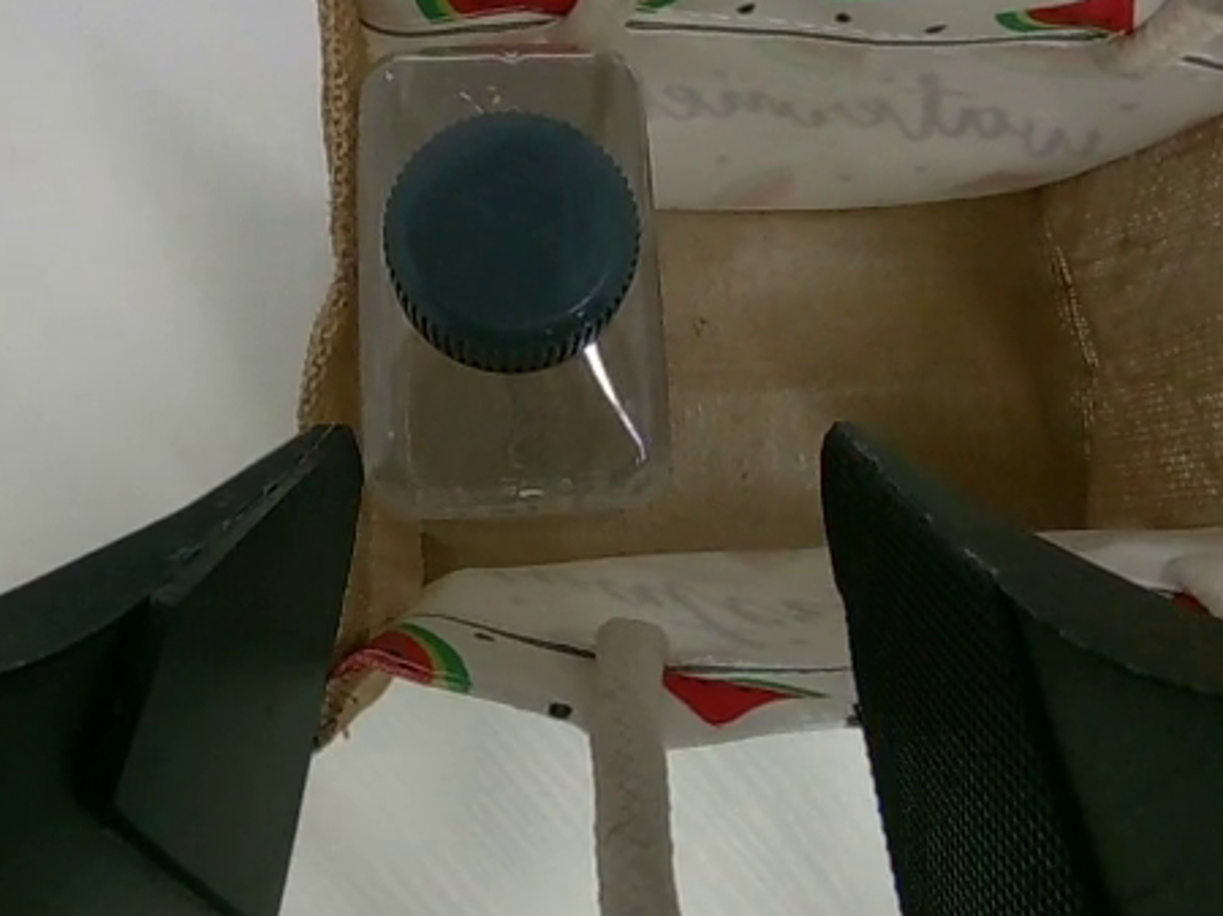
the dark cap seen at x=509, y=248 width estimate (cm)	3.5
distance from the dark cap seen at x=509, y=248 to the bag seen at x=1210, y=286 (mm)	171
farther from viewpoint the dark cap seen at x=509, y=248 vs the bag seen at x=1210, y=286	bag
